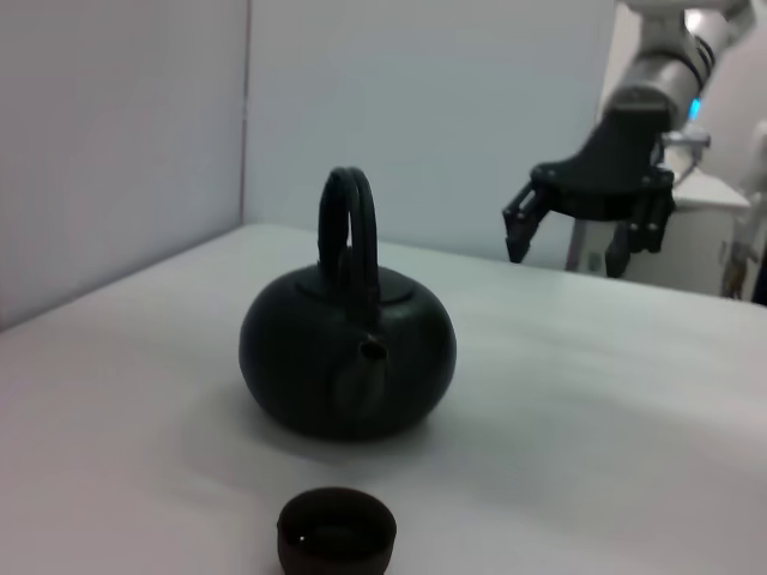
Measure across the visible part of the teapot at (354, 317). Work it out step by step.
Real size ~ 11.6 cm
Endpoints: (284, 275), (452, 376)
Apparent size = sqrt((452 - 284)**2 + (376 - 275)**2) = 196 px
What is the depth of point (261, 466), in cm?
40.1
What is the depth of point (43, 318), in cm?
57.3
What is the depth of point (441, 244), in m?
0.86
